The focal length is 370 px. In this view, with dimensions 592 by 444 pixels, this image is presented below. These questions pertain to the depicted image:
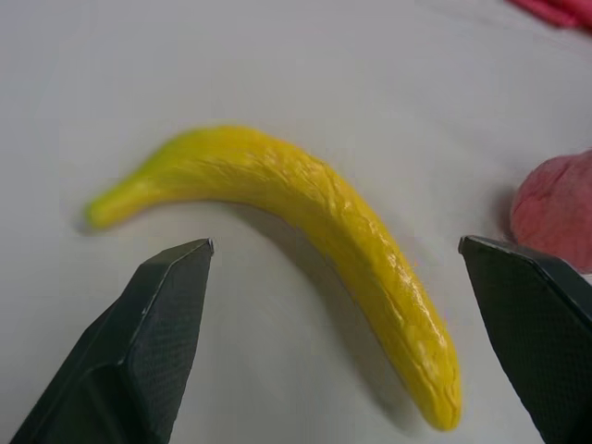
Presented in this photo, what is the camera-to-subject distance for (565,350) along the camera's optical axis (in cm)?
6.3

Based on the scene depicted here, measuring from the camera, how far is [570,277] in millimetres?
67

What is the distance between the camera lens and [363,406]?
128mm

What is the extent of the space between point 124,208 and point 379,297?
100 mm

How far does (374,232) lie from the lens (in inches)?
5.33

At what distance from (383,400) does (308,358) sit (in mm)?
32

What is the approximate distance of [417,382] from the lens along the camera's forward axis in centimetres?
12.3

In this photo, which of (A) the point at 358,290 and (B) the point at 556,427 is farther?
(A) the point at 358,290

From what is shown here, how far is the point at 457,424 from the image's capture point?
0.397 feet

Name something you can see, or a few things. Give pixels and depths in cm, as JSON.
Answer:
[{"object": "banana", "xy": [305, 208], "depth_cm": 14.3}]

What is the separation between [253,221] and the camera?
0.151 metres

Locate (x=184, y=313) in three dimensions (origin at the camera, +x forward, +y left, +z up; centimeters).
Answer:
(7.9, 2.4, -1.9)

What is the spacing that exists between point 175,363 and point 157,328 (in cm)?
1.1

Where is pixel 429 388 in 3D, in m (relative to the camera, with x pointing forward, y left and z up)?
(0.120, -0.045, -0.055)

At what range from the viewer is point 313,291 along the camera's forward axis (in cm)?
14.4

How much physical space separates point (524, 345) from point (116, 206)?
133 millimetres

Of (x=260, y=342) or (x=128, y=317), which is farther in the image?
(x=260, y=342)
